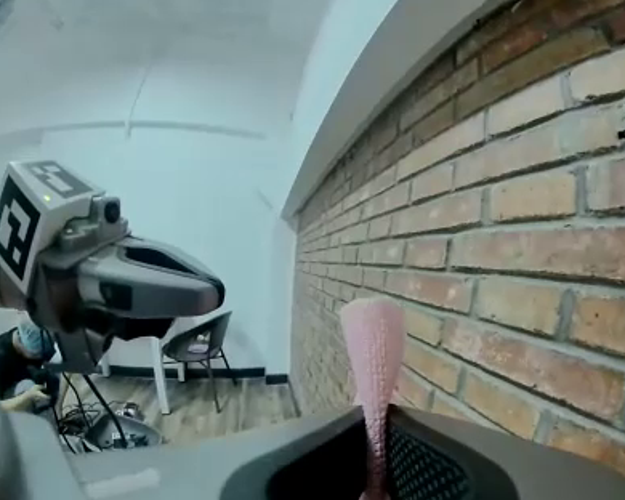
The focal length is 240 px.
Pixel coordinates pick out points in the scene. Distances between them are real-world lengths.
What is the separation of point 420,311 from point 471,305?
11.1cm

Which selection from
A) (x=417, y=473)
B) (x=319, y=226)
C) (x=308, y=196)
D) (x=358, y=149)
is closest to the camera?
(x=417, y=473)

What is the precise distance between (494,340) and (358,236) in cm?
49.8

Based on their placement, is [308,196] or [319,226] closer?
[319,226]

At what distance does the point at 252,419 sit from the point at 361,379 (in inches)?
70.48

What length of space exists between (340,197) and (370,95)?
1.400 feet

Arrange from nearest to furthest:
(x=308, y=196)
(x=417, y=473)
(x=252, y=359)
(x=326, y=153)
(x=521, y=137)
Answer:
1. (x=417, y=473)
2. (x=521, y=137)
3. (x=326, y=153)
4. (x=308, y=196)
5. (x=252, y=359)

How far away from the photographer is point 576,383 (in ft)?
0.345

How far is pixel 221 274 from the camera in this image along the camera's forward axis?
204.9 cm

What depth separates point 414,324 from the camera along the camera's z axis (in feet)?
1.196

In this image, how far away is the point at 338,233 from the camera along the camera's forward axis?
2.852ft

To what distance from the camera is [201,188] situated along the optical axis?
205.7 cm

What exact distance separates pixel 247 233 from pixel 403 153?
1775 mm

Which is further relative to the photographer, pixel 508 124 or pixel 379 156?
pixel 379 156

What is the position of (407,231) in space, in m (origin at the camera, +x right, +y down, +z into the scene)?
(0.174, -0.038, 0.424)

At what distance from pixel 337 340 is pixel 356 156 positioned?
2.020 ft

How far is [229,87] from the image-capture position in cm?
213.0

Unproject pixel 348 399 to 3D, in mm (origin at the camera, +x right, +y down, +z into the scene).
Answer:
(87, 435, 614)

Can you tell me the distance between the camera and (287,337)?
6.659ft

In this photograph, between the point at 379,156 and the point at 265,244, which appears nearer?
the point at 379,156

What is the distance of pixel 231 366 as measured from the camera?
2.028m

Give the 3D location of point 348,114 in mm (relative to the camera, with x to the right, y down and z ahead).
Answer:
(78, -352, 596)

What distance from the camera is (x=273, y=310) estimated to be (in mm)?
2046
